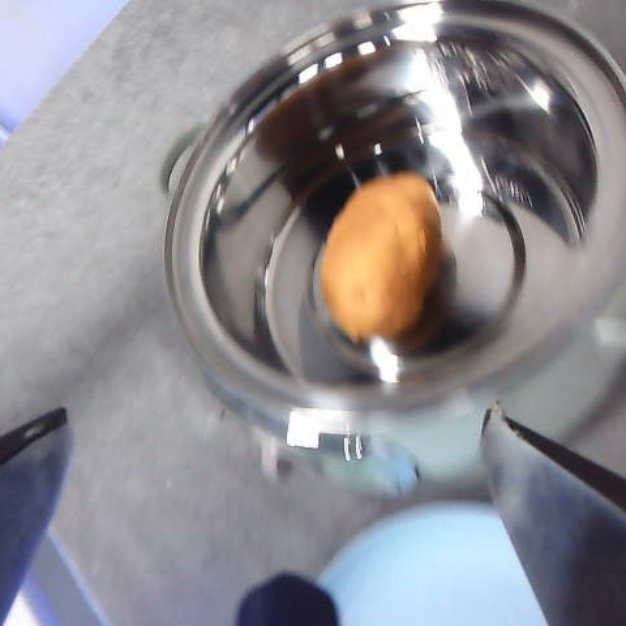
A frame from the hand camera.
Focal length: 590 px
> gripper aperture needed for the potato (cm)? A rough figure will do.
~6 cm
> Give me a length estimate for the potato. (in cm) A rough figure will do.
~10 cm
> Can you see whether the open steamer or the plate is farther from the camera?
the plate
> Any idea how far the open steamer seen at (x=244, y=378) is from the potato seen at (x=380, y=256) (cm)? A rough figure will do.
~10 cm
